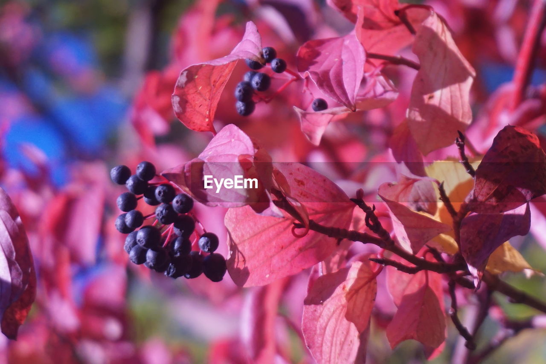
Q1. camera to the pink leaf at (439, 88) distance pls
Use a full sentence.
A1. In camera coordinates, the pink leaf at (439, 88) has a depth of 19 cm.

